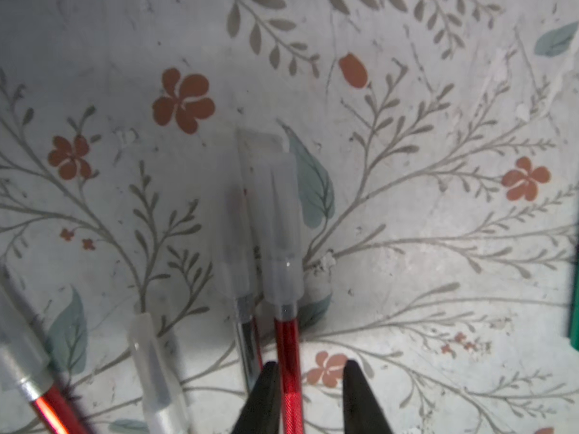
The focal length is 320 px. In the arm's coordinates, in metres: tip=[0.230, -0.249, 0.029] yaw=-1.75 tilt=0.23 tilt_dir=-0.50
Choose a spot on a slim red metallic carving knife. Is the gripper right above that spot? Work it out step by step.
Slim red metallic carving knife: at (290, 404)
Where the gripper would land: (304, 348)
Gap right in the image ≈ -0.006 m
Gap up in the image ≈ -0.018 m
Image right, in the arm's axes = (cos(yaw), sin(yaw)) = (cos(-1.75), sin(-1.75)) = (-0.178, -0.984)
Image up, in the arm's axes = (-sin(yaw), cos(yaw)) = (0.984, -0.178)
Move = gap right × image right + gap up × image up = -0.006 × (-0.178, -0.984) + (-0.018) × (0.984, -0.178) = (-0.017, 0.009) m
New position = tip + move = (0.230, -0.249) + (-0.017, 0.009) = (0.213, -0.240) m
Distance to move = √((-0.017)² + 0.009²) = 0.019 m
Lined up (within 0.02 m)? 0.019 < 0.02, so yes
